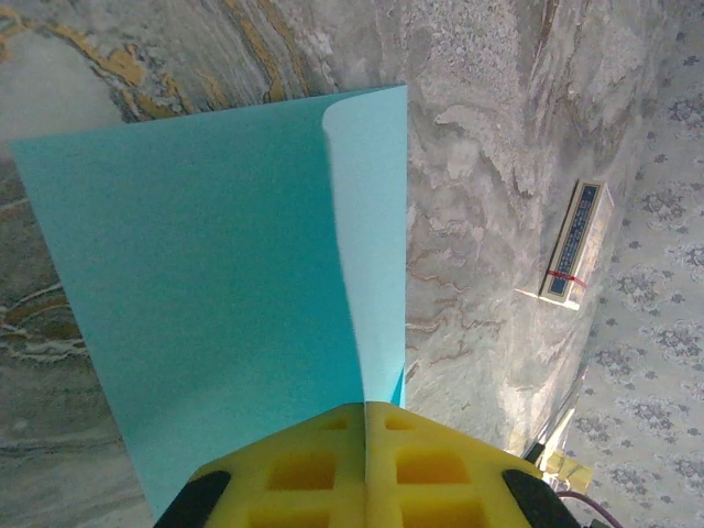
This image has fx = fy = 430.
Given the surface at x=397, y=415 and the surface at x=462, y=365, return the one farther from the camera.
surface at x=462, y=365
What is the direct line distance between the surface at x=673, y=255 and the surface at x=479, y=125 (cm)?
51.3
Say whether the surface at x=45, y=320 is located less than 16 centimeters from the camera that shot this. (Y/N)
Y
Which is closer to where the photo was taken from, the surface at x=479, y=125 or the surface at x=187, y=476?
surface at x=187, y=476
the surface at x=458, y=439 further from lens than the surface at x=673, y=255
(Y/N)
N
